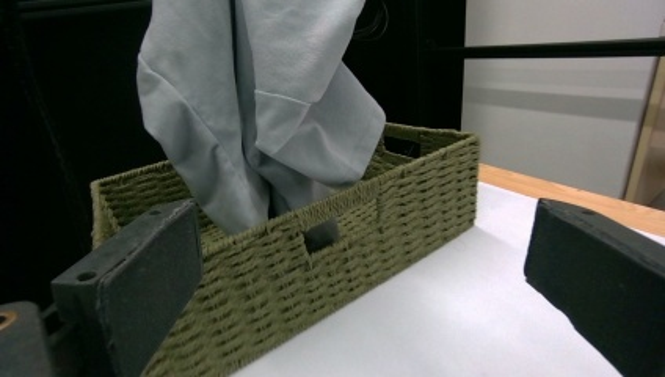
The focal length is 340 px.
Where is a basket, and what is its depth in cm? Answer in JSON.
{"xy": [273, 286], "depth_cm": 28.2}
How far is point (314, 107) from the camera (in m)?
0.27
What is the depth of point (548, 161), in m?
1.46
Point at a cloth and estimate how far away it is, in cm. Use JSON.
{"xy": [264, 120], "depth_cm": 24.5}
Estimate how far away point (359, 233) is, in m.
0.32
